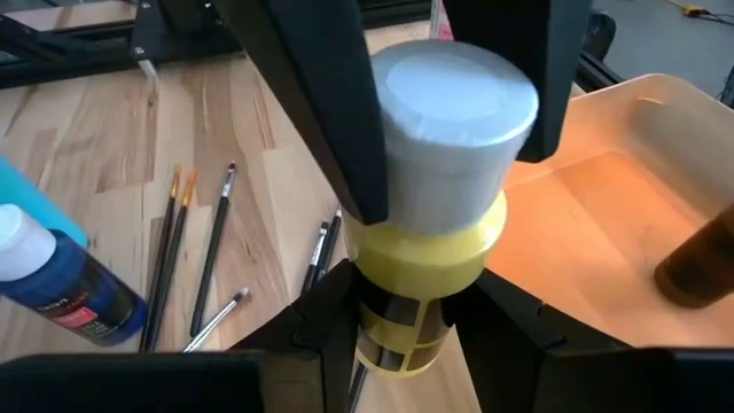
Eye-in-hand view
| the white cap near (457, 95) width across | 20 mm |
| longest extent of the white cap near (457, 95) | 30 mm |
